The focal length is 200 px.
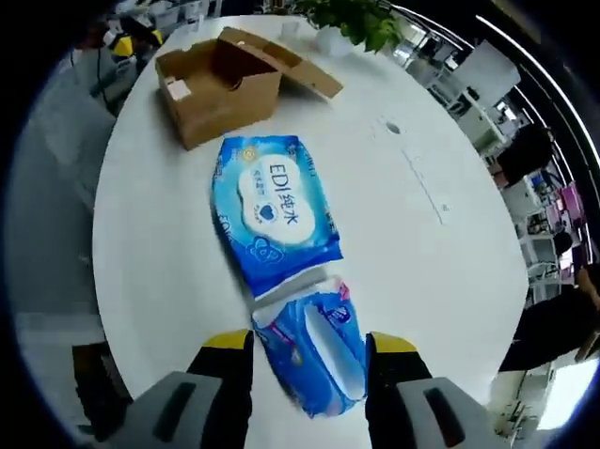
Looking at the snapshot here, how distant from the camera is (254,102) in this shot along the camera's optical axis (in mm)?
255

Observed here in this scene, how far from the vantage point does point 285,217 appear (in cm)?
20.2

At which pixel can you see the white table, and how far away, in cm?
(422, 252), 27.3 cm

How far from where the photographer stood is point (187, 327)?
16.8 cm

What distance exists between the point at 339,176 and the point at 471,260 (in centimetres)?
33.8

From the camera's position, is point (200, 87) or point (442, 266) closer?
point (442, 266)

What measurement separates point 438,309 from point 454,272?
87 mm

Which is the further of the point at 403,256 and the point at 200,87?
the point at 200,87

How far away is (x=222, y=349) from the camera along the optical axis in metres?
0.076

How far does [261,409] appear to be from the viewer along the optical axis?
0.145 meters

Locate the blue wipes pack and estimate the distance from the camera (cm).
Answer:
(281,251), 18.9 cm

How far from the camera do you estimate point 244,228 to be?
0.189m

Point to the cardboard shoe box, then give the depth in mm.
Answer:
(217, 81), 325 mm

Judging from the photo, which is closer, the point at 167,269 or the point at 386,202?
the point at 167,269

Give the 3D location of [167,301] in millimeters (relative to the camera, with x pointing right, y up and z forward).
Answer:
(-148, -82, 173)

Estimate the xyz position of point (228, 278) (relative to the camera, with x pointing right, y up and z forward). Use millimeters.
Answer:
(-77, -57, 200)

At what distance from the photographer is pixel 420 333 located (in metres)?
0.218

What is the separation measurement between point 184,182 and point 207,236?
86 mm

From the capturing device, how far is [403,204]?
30.0 centimetres

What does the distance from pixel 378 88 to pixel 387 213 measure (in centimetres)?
46.6
